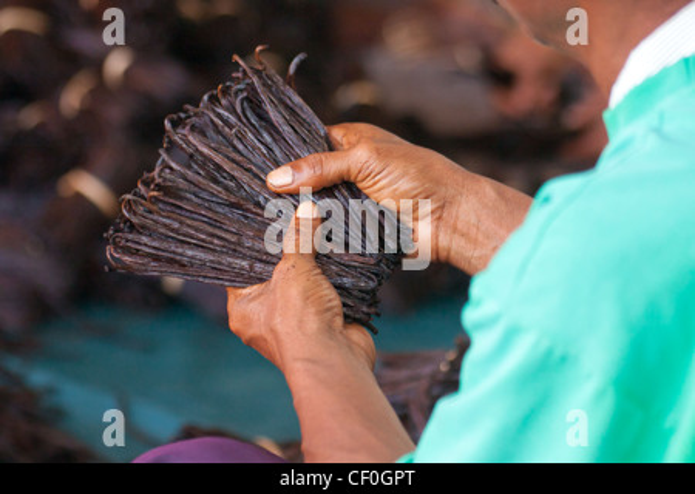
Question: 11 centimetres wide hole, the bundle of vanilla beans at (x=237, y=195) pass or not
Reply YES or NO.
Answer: NO

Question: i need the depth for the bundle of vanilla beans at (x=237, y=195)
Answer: Roughly 71.5 centimetres

